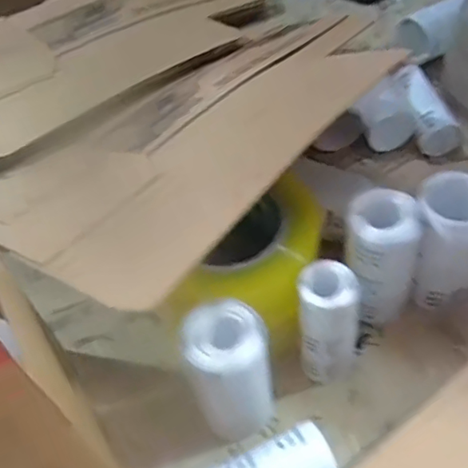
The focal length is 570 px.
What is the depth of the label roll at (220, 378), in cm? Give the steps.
Edges: (213, 301), (247, 436)
Actual size ≈ 8.5 cm
Apparent size = sqrt((247 - 213)^2 + (436 - 301)^2) = 139 px
Distance from the camera = focal length * actual size / apparent size = 570 * 8.5 / 139 = 34.9 cm
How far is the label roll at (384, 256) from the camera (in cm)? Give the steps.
Edges: (385, 187), (380, 325)
Actual size ≈ 9.6 cm
Apparent size = sqrt((385 - 380)^2 + (325 - 187)^2) = 138 px
Distance from the camera = focal length * actual size / apparent size = 570 * 9.6 / 138 = 39.7 cm
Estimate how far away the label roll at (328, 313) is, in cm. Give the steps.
Edges: (326, 259), (326, 383)
Actual size ≈ 8.0 cm
Apparent size = 383 - 259 = 124 px
Distance from the camera = focal length * actual size / apparent size = 570 * 8.0 / 124 = 36.8 cm
